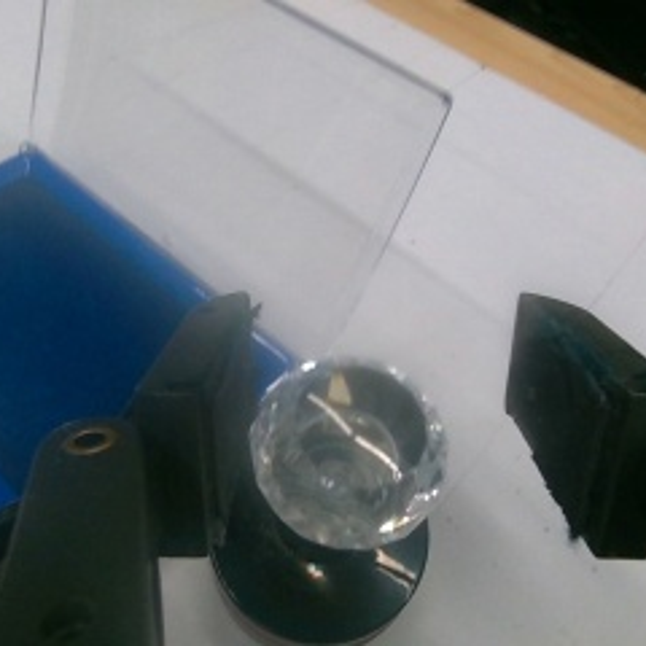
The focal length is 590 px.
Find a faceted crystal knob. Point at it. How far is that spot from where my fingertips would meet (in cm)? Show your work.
Where the fingertips would meet: pixel (381, 357), depth ≈ 11.2 cm
Faceted crystal knob: pixel (345, 434), depth ≈ 10.3 cm
Forward = object depth − fingertip depth = 10.3 − 11.2 = -0.9 cm
Right of the fingertips ≈ -0.7 cm
Down from the fingertips ≈ 1.3 cm
Straight-line distance = √(forward² + right² + down²) = √((-0.9)² + (-0.7)² + 1.3²) = 1.7 cm
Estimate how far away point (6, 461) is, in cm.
14.3
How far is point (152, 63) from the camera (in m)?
0.17
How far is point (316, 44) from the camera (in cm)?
14.3
